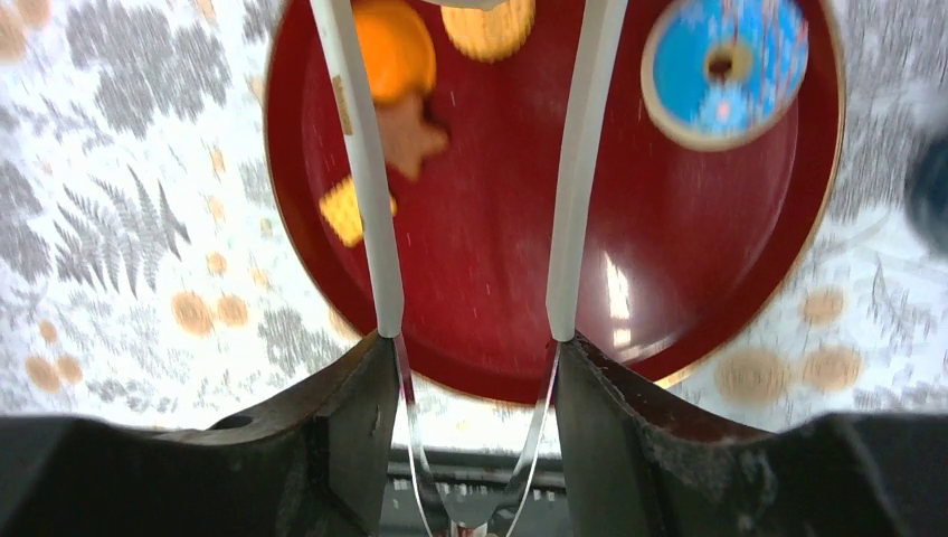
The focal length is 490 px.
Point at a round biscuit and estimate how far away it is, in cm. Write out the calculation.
Position in the image: (489, 27)
Edge pixels: (449, 36), (531, 27)
Size in the image = √((531 - 449)² + (36 - 27)²) = 82 px
Physical size ≈ 4.3 cm
Distance = focal length · physical size / size in the image = 490 · 4.3 / 82 = 25.7 cm
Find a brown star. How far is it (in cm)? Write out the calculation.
Position in the image: (408, 134)
Edge pixels: (385, 105), (425, 159)
Size in the image = √((425 - 385)² + (159 - 105)²) = 67 px
Physical size ≈ 3.6 cm
Distance = focal length · physical size / size in the image = 490 · 3.6 / 67 = 26.3 cm
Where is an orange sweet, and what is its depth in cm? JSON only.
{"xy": [392, 50], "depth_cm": 25.4}
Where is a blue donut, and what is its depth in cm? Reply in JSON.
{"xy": [726, 67], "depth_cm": 21.1}
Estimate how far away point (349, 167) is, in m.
0.305
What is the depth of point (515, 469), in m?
0.355
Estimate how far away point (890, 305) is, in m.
0.254
